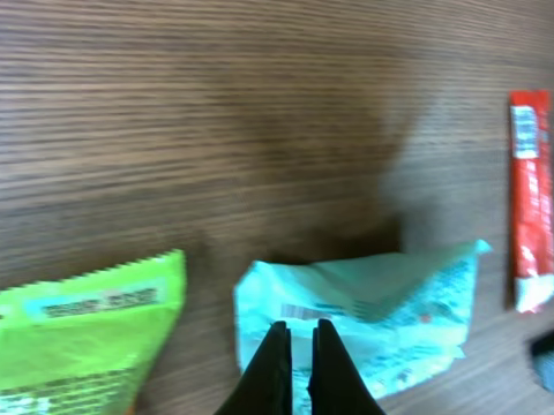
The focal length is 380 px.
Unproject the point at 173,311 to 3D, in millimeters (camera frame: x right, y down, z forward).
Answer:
(-37, 38, 139)

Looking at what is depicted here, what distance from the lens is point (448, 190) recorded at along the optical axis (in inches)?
8.47

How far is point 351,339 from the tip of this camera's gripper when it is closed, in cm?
6.9

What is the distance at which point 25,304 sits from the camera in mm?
113

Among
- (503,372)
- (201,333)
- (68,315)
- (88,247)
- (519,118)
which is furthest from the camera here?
(503,372)

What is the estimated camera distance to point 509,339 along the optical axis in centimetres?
26.1

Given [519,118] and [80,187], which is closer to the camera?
[80,187]

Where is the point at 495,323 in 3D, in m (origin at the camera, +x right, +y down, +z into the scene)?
(0.154, 0.082, 0.251)

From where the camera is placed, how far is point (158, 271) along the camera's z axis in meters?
0.126

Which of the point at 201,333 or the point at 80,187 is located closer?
the point at 80,187

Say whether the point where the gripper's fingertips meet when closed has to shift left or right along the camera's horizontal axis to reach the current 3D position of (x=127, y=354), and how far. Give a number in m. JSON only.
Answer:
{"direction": "left", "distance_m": 0.056}

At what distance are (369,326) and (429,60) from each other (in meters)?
0.144

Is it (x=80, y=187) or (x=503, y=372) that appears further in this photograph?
(x=503, y=372)

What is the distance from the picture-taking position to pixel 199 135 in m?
0.155

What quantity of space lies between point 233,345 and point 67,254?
0.079m

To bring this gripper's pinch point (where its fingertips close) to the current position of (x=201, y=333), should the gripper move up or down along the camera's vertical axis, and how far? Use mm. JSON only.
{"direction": "down", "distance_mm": 21}

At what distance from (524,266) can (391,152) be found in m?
0.136

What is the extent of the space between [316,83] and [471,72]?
0.105 m

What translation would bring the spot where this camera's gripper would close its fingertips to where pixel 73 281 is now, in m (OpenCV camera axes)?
(-0.066, -0.012, 0.020)

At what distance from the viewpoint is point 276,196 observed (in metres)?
0.172

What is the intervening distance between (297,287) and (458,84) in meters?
0.152

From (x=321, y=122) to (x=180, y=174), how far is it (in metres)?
0.069

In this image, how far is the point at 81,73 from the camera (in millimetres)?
136

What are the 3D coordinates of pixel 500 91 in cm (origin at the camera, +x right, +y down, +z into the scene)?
(13.9, -7.2, 22.2)

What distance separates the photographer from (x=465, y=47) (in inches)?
8.12

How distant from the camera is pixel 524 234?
0.779 feet

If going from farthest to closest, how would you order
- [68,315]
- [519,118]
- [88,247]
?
[519,118]
[88,247]
[68,315]
